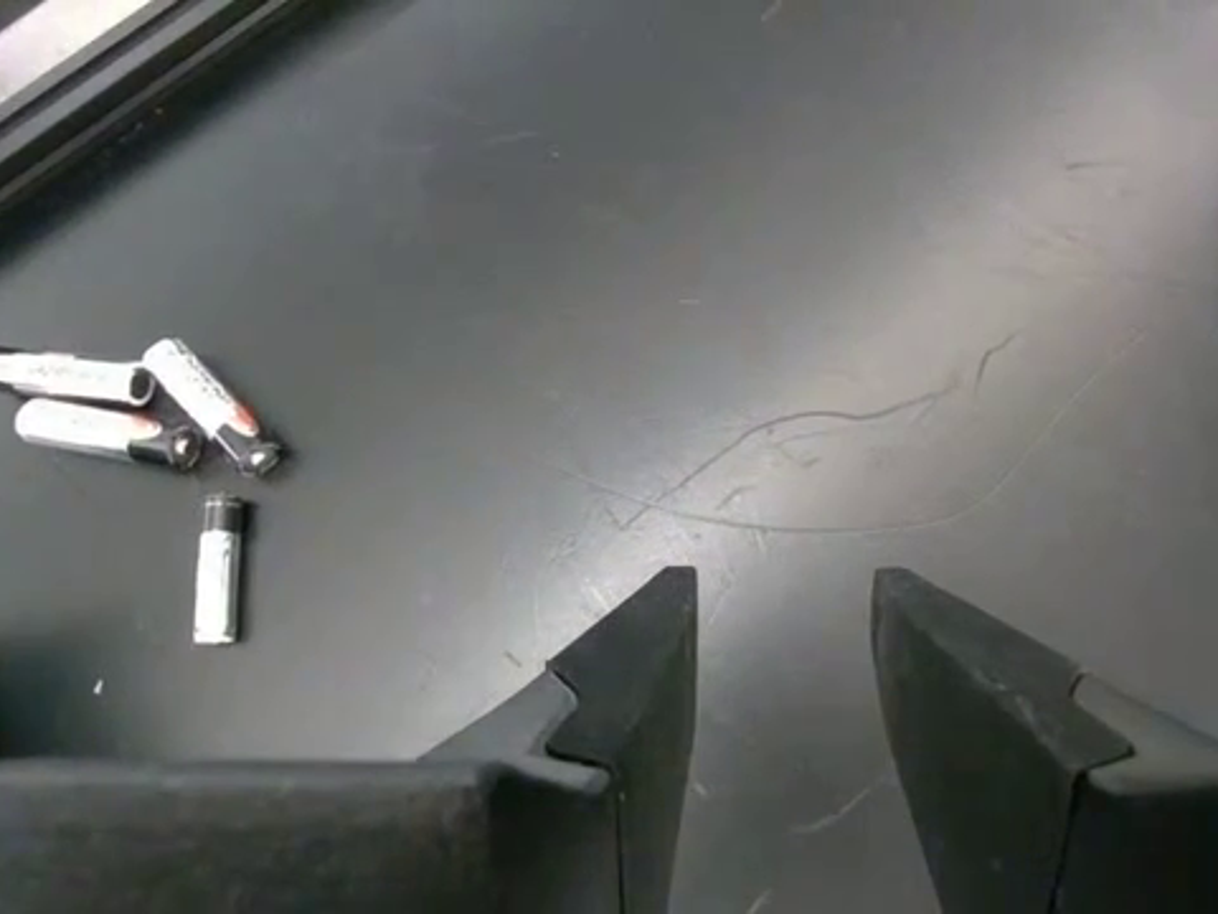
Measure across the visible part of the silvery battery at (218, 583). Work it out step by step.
Actual size ≈ 4.6 cm
Endpoints: (214, 644), (224, 495)
Apparent size = √((224 − 214)² + (644 − 495)²) = 149 px
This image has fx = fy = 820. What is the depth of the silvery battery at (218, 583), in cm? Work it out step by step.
Distance from the camera = focal length × actual size / apparent size = 820 × 4.6 / 149 = 25.3 cm
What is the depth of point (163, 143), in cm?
30.1
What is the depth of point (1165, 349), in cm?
27.3
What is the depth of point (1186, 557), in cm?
25.5
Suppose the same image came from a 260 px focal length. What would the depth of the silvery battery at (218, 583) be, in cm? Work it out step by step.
Distance from the camera = focal length × actual size / apparent size = 260 × 4.6 / 149 = 8.0 cm
